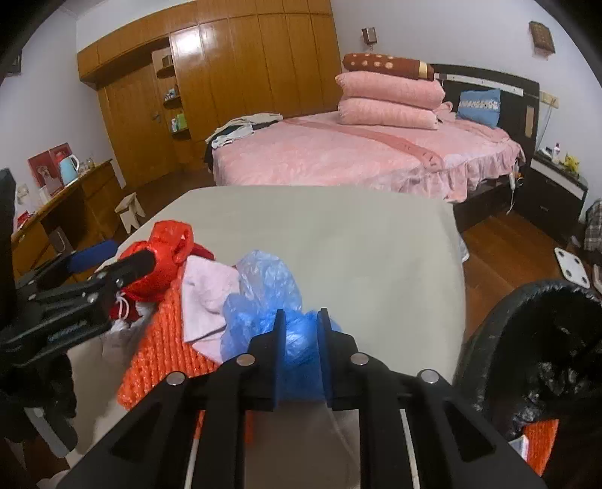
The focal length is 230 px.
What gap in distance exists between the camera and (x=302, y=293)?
0.229 metres

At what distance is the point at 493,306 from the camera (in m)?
0.670

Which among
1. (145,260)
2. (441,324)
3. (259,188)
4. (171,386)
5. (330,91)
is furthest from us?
(330,91)

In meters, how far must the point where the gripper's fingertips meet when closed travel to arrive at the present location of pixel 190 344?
0.092

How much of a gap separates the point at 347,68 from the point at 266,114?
91.4 centimetres

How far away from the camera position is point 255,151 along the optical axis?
36.06 inches

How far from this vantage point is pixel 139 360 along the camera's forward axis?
0.116 meters

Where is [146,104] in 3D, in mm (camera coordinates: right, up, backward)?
(-2270, 2251, -2268)

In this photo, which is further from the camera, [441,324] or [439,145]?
[439,145]

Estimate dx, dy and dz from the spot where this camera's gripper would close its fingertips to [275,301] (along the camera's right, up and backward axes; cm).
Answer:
(-1.6, 1.0, -1.0)

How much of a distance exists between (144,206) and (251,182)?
230.7 centimetres

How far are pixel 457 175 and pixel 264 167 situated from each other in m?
0.777

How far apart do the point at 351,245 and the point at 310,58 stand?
3561 mm

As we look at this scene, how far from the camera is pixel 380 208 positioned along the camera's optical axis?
1.088 ft

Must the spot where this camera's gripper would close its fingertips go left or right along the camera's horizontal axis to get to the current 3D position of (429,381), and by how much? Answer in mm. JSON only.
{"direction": "right", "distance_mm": 43}

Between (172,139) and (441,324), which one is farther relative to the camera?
(172,139)

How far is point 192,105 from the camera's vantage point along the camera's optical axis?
88.66 inches

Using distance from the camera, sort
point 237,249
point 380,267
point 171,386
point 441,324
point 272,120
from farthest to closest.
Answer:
point 272,120 → point 237,249 → point 380,267 → point 441,324 → point 171,386

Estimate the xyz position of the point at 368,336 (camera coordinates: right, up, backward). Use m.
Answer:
(0.057, -0.066, -0.180)

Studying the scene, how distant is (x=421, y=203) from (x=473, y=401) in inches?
12.10

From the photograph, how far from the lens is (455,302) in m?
0.189

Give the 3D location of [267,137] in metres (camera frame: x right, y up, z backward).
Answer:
(-0.186, 0.673, -1.169)

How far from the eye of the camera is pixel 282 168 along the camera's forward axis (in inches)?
26.41

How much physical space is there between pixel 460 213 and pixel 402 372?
1.025 m

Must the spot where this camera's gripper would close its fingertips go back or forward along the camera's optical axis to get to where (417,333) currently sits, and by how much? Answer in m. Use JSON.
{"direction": "forward", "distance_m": 0.042}

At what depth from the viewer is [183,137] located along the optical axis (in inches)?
102.18
